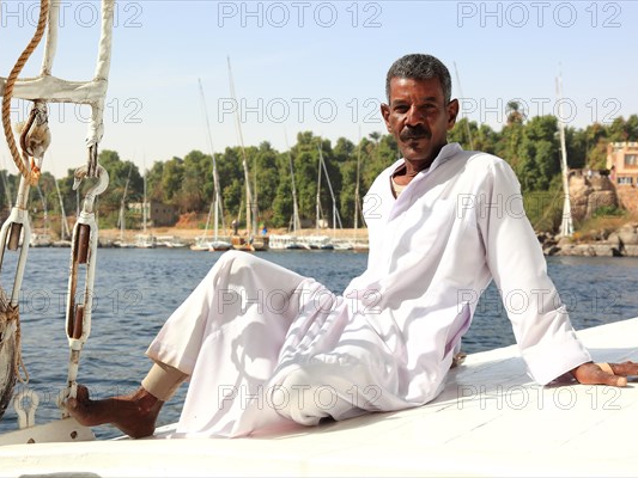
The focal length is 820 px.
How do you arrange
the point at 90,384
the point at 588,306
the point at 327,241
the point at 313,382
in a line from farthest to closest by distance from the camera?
the point at 327,241 > the point at 588,306 > the point at 90,384 > the point at 313,382

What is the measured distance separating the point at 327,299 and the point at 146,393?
0.59m

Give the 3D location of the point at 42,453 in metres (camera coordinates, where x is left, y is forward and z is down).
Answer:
(0.67, 1.98, 0.52)

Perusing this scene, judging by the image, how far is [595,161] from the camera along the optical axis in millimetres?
69731

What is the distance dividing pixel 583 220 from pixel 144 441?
59.9m

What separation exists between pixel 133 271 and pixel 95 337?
29.5 m

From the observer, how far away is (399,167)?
2755 mm

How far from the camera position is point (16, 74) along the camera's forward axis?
2.41m

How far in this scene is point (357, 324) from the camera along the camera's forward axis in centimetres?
244

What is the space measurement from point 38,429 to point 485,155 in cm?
155

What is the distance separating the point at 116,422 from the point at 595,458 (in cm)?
132

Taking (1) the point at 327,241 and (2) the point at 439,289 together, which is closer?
(2) the point at 439,289

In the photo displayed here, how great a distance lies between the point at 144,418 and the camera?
237 cm

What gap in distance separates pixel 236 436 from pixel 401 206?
0.91m

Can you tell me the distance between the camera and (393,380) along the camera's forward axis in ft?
7.77

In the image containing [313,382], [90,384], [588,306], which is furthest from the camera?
[588,306]

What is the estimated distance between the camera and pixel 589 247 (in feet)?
179

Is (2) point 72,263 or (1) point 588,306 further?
(1) point 588,306

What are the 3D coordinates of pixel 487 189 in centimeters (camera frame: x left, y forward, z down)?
(-52, 251, -15)

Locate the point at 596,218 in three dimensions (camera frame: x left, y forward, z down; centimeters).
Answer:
(-1986, 5806, -150)

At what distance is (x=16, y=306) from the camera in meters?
2.50

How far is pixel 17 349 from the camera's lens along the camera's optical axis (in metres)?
2.61

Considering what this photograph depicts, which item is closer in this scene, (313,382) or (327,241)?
(313,382)
